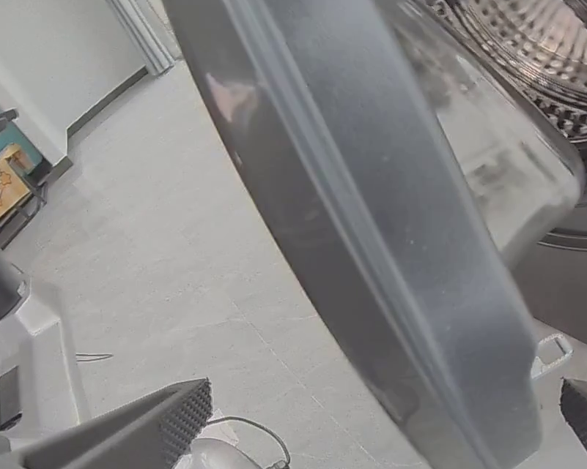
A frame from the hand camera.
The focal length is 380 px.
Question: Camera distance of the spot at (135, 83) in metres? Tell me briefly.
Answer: Measured from the camera, the spot at (135, 83) is 3.33m away.

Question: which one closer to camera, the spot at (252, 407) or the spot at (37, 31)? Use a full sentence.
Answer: The nearer to the camera, of the spot at (252, 407) and the spot at (37, 31), is the spot at (252, 407).

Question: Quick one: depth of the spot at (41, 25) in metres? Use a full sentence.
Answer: In this image, the depth of the spot at (41, 25) is roughly 2.66m.

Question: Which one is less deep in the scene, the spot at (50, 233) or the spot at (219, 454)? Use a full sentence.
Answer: Between the spot at (50, 233) and the spot at (219, 454), the one that comes first in depth is the spot at (219, 454).

